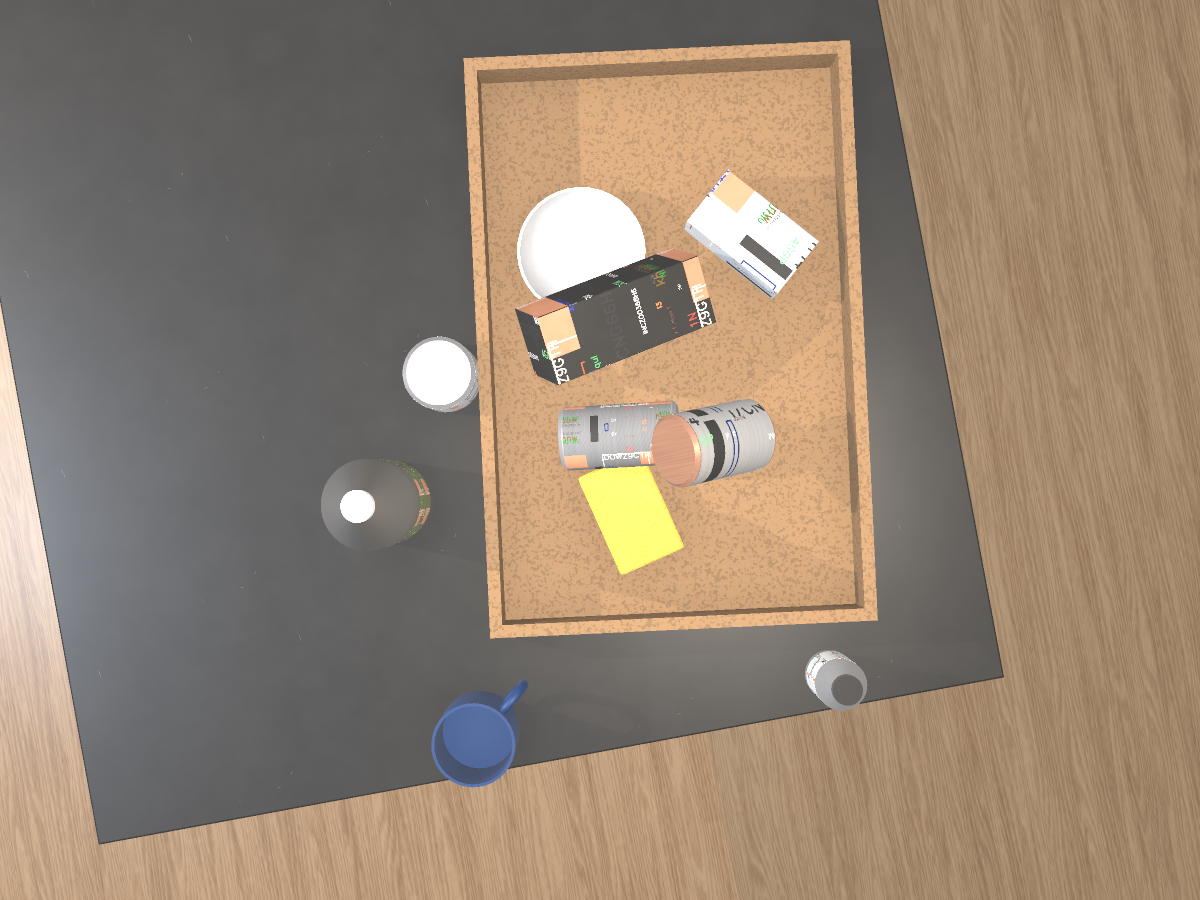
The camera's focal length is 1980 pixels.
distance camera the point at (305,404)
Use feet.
6.9ft
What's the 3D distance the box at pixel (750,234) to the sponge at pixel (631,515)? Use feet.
1.0ft
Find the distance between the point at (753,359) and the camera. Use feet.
6.9ft
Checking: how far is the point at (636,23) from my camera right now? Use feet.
7.0ft
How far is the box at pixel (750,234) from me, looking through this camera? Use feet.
6.7ft
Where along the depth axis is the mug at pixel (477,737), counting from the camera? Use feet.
6.9ft
